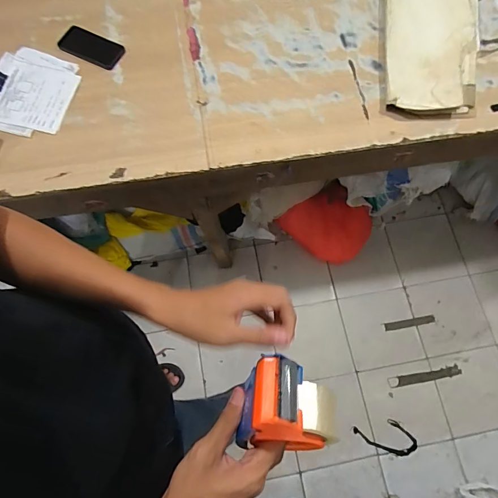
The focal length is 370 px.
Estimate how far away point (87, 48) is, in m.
0.940
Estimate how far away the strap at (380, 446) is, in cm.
145.2
